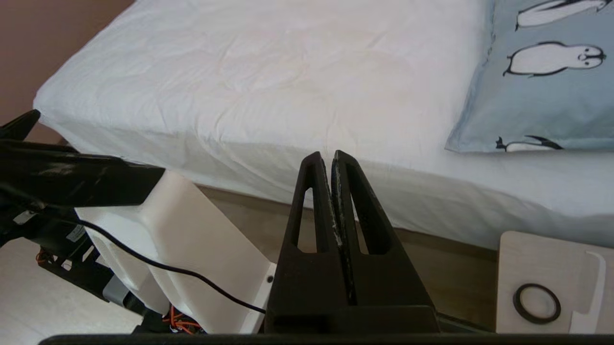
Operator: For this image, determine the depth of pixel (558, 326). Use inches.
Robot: 17.5 inches
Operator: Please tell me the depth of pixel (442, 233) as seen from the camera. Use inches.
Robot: 28.1 inches
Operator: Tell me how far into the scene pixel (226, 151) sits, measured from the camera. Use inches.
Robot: 31.9 inches
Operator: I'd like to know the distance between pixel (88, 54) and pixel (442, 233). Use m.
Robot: 1.431 metres
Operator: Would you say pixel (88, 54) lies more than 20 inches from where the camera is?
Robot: yep
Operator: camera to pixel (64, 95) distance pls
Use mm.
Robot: 1096 millimetres
